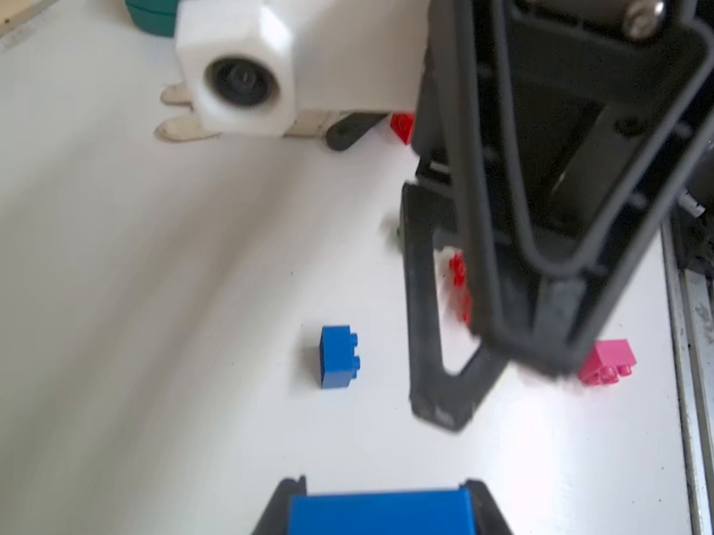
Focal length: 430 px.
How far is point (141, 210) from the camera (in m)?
0.35
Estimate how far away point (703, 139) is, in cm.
8.4
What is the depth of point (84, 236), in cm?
33.4
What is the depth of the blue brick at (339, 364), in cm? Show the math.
Real size ≈ 4.0 cm
Edge pixels: (338, 326), (340, 387)
Apparent size = sqrt((340 - 338)^2 + (387 - 326)^2) = 61 px
Depth = focal length * real size / apparent size = 430 * 4.0 / 61 = 28.2 cm
